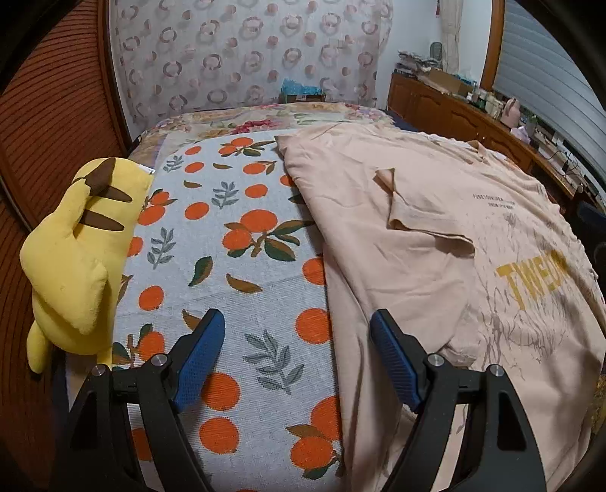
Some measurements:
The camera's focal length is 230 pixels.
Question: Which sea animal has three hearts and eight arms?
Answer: The octopus has three hearts and eight arms.

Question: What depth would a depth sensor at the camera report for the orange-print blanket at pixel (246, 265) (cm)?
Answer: 14.2

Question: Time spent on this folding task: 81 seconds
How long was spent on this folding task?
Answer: The folding task took 81 seconds.

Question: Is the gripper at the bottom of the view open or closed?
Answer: Open

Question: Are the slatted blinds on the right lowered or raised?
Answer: Lowered

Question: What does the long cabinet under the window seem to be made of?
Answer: Wood

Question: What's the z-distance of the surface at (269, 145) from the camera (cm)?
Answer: 23.8

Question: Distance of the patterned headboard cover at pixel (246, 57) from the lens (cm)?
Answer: 126.5

